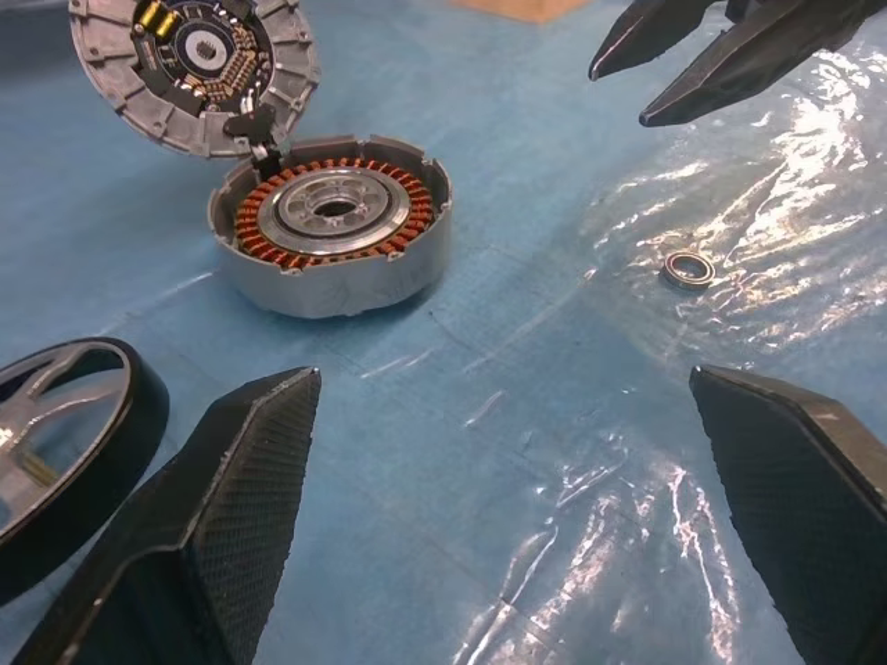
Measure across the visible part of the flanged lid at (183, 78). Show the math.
Real span ≈ 8.7 cm
Edges: (90, 78), (318, 78)
Apparent span = 318 − 90 = 228 px
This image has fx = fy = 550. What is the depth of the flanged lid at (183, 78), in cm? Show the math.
Depth = focal length × real span / apparent span = 550 × 8.7 / 228 = 21.0 cm
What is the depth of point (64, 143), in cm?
28.7
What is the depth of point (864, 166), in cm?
28.7
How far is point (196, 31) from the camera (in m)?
0.219
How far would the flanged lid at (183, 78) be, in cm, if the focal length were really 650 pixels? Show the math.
Depth = focal length × real span / apparent span = 650 × 8.7 / 228 = 24.8 cm
